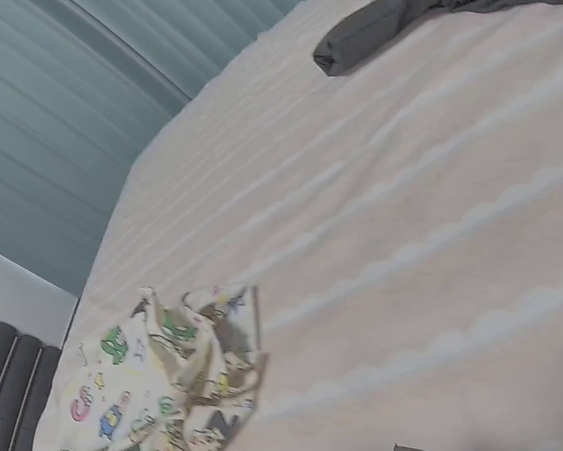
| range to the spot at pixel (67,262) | 1987 millimeters |
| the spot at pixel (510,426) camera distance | 126 millimeters |
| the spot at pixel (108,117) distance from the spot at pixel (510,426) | 1832 millimeters |
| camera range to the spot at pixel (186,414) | 233 millimeters |
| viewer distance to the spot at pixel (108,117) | 1527 millimeters |
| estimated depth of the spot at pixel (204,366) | 250 millimeters |
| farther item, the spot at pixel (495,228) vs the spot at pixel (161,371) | The spot at pixel (161,371) |
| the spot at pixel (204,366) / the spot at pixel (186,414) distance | 44 millimeters |
